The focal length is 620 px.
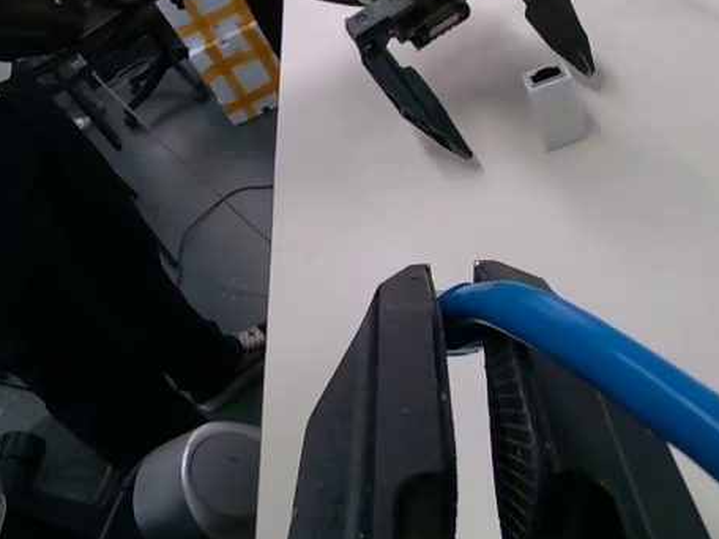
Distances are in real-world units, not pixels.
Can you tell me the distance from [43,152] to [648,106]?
32.32 inches

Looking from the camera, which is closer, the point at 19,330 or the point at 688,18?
the point at 688,18

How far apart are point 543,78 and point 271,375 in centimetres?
17.8

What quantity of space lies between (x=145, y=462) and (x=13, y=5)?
10.78 inches

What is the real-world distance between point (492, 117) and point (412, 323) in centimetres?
25.9

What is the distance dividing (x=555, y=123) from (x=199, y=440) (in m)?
0.285

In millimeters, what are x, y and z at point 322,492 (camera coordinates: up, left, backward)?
(-22, 3, -63)

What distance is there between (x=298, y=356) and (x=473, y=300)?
0.200 m

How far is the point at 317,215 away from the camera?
0.326 metres

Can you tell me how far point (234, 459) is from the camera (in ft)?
1.326

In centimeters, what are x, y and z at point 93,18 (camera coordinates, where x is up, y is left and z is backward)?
(13.7, 14.4, -33.8)

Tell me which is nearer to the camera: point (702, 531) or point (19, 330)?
point (702, 531)

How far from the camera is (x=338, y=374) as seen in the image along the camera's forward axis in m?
0.075

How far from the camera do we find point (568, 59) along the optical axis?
30.6cm

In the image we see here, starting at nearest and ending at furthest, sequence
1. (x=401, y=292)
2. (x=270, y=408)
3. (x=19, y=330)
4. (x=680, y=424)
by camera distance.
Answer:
1. (x=680, y=424)
2. (x=401, y=292)
3. (x=270, y=408)
4. (x=19, y=330)

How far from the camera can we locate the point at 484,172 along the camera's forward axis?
28.9cm

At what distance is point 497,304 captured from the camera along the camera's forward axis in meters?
0.072

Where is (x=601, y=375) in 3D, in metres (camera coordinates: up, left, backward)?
(-0.010, -0.023, -0.060)

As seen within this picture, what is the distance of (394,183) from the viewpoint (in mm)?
313

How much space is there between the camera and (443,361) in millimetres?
72

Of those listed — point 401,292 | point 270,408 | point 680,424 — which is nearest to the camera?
point 680,424

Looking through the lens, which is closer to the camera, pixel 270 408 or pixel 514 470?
pixel 514 470

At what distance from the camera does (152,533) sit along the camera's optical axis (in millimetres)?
380
